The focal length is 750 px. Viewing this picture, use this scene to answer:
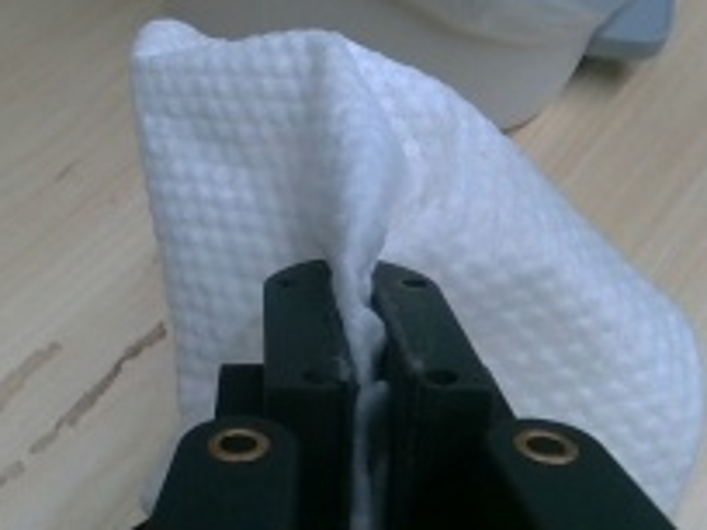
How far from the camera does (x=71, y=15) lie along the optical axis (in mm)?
344

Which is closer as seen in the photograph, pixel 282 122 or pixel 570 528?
pixel 570 528

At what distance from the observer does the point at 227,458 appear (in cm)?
6.9

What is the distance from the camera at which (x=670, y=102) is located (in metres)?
0.337

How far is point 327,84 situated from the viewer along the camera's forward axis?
0.432ft

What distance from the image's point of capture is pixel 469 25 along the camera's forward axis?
24.9 centimetres

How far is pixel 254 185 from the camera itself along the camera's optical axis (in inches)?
5.65

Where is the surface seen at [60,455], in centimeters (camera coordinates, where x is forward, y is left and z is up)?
(23.3, 9.4, -6.1)

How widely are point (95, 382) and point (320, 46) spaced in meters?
0.161

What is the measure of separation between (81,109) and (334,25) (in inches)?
4.64

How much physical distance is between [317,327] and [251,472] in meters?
0.027

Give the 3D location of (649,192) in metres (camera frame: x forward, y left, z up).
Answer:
(0.310, -0.116, 0.029)

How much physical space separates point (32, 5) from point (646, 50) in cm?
27.4

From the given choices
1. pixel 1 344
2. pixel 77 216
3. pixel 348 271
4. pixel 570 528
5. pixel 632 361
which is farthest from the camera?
pixel 77 216

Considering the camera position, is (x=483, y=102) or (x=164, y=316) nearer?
(x=164, y=316)

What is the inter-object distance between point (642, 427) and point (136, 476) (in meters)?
0.159

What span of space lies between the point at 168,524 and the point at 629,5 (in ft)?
1.046

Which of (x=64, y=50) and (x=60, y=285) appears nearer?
(x=60, y=285)

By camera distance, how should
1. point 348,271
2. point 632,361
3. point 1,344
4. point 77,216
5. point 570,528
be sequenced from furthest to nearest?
point 77,216
point 1,344
point 632,361
point 348,271
point 570,528

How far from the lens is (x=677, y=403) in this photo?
13.5 cm

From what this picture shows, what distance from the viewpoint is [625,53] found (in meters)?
0.317

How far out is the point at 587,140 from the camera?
0.323 metres

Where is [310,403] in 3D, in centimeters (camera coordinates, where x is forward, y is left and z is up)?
(7.8, 0.5, -1.4)
